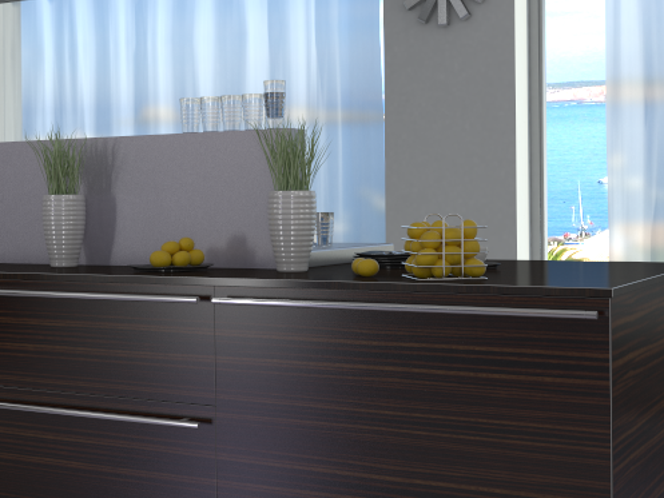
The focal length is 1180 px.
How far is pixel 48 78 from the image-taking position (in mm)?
7814

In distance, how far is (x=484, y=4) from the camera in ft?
21.1

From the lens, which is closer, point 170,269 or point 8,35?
point 170,269

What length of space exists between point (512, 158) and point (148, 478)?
3499 millimetres

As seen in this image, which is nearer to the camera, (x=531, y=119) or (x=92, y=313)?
(x=92, y=313)

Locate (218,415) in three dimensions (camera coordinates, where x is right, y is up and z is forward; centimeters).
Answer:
(-32, -47, 334)

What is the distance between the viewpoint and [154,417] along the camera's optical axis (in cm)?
343

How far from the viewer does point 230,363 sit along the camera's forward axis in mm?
3314

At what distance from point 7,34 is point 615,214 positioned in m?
4.27

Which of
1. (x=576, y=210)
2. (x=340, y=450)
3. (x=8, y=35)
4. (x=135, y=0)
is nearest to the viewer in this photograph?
(x=340, y=450)

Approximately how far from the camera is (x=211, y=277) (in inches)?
132

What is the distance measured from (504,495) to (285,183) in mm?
1147

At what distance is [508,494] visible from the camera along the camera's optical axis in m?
2.98

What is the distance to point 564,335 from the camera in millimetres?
2906

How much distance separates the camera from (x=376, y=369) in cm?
312

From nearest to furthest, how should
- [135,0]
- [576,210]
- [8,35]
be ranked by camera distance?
[576,210] < [135,0] < [8,35]

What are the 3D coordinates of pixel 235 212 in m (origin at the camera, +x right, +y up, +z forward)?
(-0.31, 0.12, 3.83)

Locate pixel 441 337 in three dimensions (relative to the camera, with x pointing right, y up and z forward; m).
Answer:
(0.27, -0.22, 3.04)

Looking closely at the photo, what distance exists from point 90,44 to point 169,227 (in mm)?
4039

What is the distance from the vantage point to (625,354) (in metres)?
3.00

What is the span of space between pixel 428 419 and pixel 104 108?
507 cm

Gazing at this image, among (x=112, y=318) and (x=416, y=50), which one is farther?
(x=416, y=50)

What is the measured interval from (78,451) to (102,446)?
0.31ft
